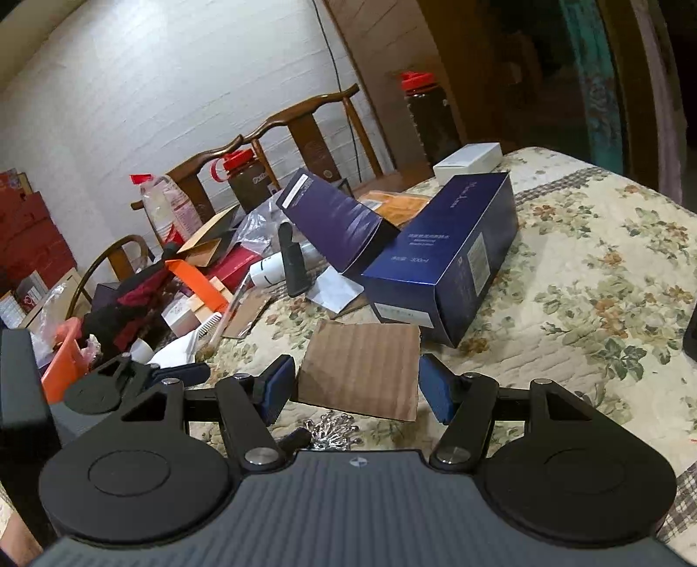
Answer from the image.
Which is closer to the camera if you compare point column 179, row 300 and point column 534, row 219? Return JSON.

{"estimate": "point column 534, row 219"}

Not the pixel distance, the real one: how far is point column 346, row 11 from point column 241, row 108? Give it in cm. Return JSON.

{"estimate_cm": 59.6}

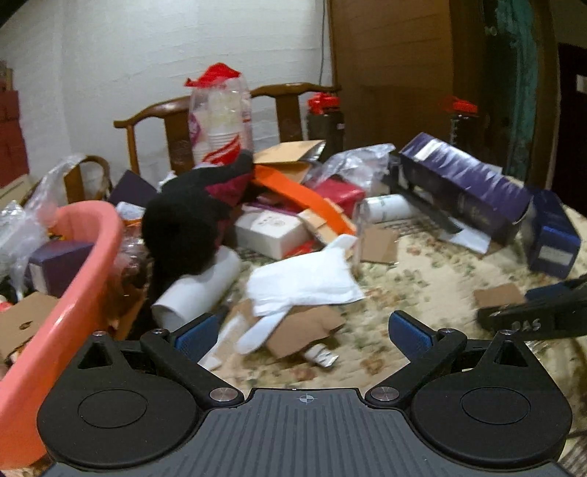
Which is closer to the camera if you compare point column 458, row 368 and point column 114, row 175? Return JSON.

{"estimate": "point column 458, row 368"}

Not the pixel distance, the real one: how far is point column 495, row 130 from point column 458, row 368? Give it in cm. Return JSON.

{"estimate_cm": 98.9}

